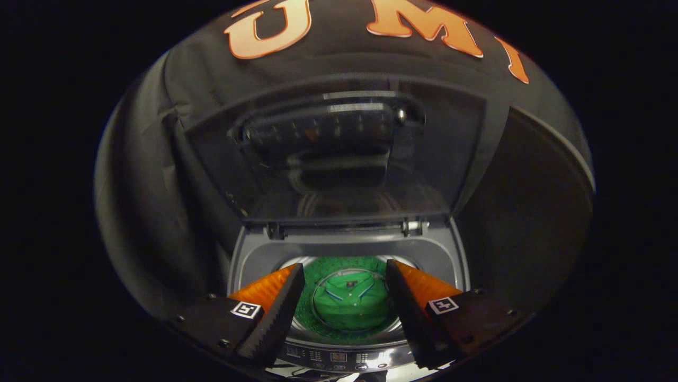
What's the depth of the spot at (476,271) in this frame?
Answer: 18 cm.
